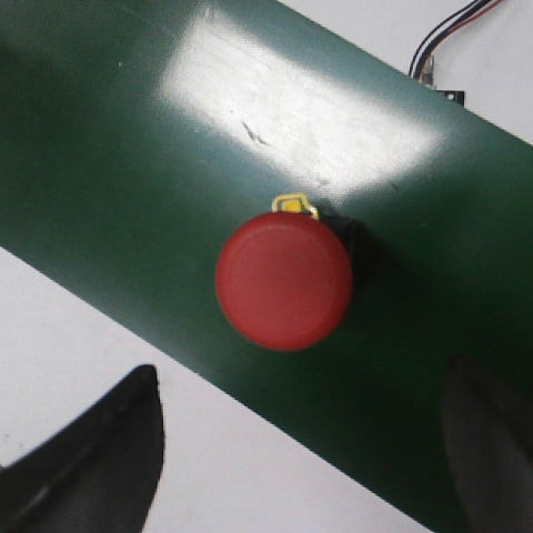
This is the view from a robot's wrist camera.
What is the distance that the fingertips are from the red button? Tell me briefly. Something like 3.7 cm.
